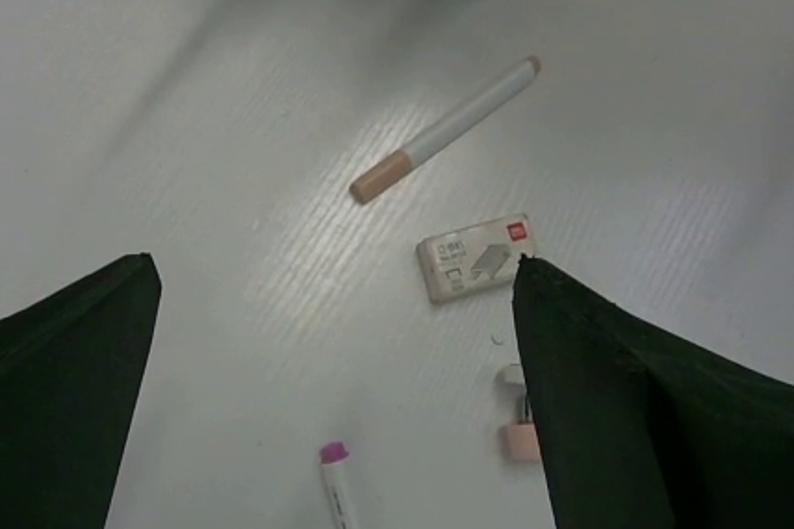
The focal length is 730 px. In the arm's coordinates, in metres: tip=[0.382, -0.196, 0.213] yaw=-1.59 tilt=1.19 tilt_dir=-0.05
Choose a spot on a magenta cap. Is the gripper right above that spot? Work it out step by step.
Magenta cap: pixel (336, 451)
Spot straight below the gripper: (312, 357)
Offset right in the image ≈ 0.011 m
Offset up in the image ≈ -0.042 m
Image right, in the arm's axes = (cos(yaw), sin(yaw)) = (cos(-1.59), sin(-1.59)) = (-0.019, -1.000)
Image up, in the arm's axes = (-sin(yaw), cos(yaw)) = (1.000, -0.019)
Move = offset right × image right + offset up × image up = 0.011 × (-0.019, -1.000) + (-0.042) × (1.000, -0.019) = (-0.042, -0.010) m
New position = tip + move = (0.382, -0.196) + (-0.042, -0.010) = (0.340, -0.206) m
Distance to move = √((-0.042)² + (-0.010)²) = 0.043 m
Lined up (within 0.02 m)? 0.043 ≥ 0.02, so no
